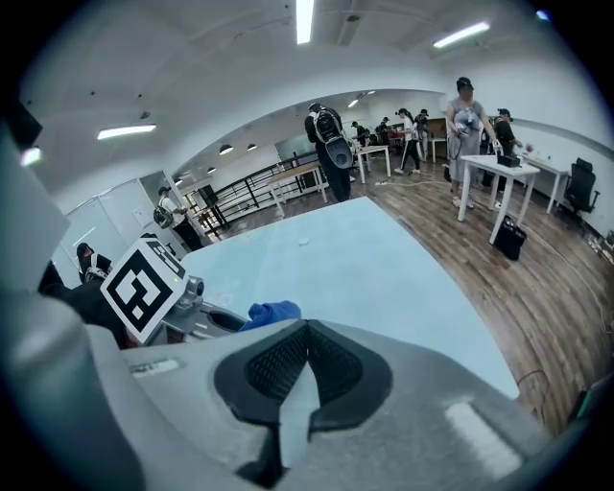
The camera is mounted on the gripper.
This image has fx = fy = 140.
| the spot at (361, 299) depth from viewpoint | 0.3 metres |
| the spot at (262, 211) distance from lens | 3.7 metres |
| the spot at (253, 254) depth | 0.5 metres |
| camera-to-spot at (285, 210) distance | 3.1 metres |
